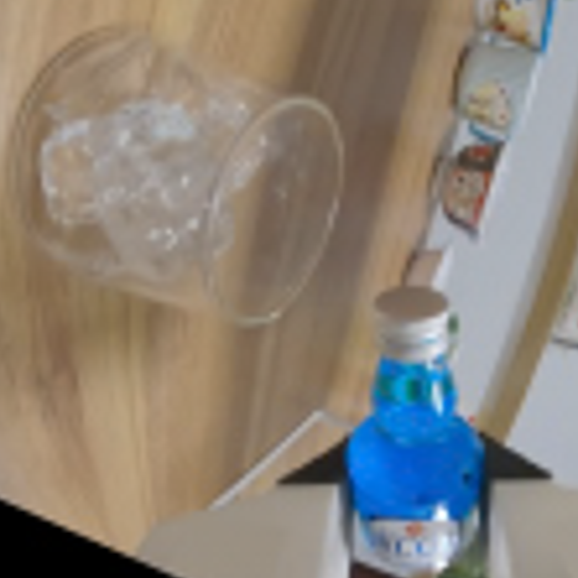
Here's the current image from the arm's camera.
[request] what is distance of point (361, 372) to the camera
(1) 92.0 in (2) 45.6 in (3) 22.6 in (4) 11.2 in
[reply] (3)
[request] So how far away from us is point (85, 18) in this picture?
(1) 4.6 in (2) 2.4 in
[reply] (1)
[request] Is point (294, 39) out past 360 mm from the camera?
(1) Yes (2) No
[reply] (2)
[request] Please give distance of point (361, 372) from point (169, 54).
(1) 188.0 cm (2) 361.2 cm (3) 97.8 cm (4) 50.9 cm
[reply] (4)
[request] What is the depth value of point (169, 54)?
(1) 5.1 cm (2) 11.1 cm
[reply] (2)
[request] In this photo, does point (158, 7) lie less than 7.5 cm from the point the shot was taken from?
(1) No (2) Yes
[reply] (1)
